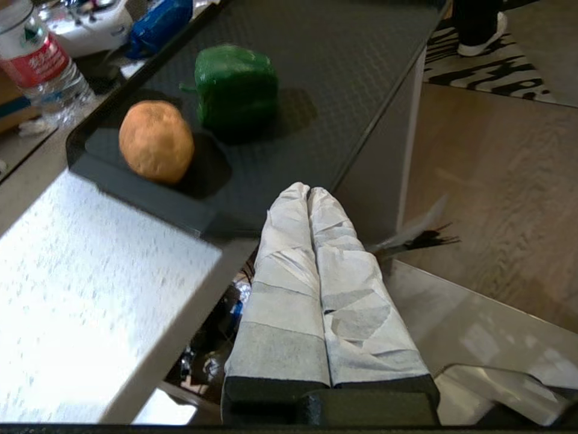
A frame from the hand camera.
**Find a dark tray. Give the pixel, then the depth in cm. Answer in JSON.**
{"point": [344, 91], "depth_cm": 40}

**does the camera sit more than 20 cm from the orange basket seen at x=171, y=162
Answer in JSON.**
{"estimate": null}

